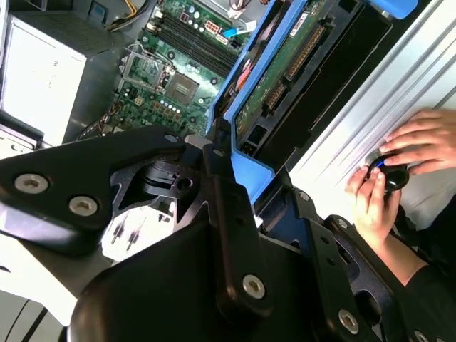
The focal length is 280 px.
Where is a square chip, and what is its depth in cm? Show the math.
Pixel: (181, 88)
Endpoints: (170, 81), (193, 95)
Size in pixels = sqrt((193 - 170)**2 + (95 - 81)**2) = 27 px
Physical size ~ 4.2 cm
Distance = focal length * physical size / size in pixels = 280 * 4.2 / 27 = 43.6 cm
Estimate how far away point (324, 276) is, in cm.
8.1
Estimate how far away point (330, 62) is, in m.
0.118
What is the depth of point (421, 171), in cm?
46.8
